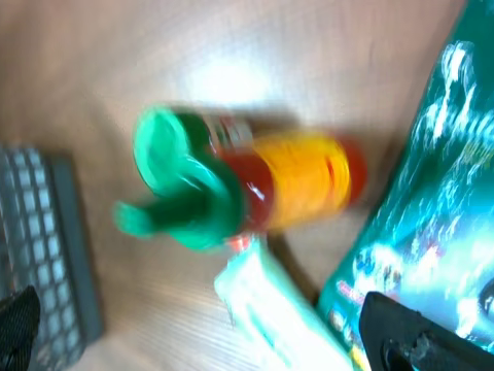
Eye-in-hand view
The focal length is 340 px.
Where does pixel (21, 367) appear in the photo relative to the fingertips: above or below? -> below
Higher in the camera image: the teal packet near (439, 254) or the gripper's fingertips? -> the teal packet near (439, 254)
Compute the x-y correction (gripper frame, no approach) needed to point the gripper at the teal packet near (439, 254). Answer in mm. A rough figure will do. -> right by 142mm, down by 48mm
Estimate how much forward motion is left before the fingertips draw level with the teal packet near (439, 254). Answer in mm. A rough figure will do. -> 91mm
